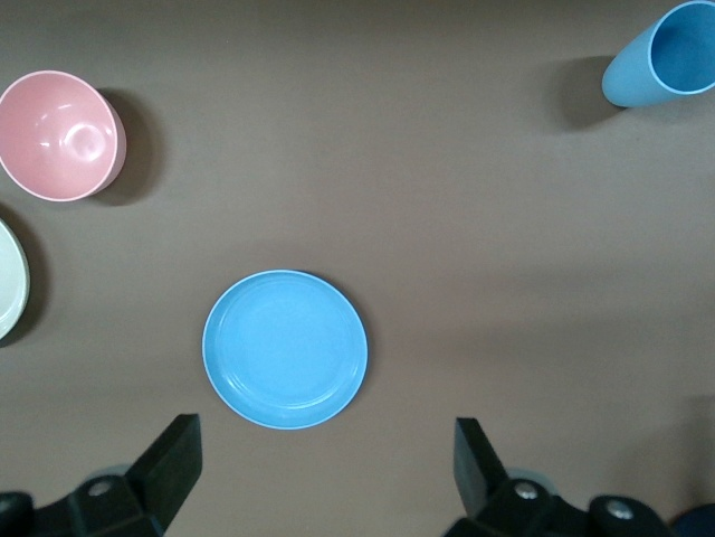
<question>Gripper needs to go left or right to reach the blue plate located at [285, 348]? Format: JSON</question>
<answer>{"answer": "left"}</answer>
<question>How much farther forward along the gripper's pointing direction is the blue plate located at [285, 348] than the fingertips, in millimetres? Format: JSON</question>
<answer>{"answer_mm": 368}</answer>
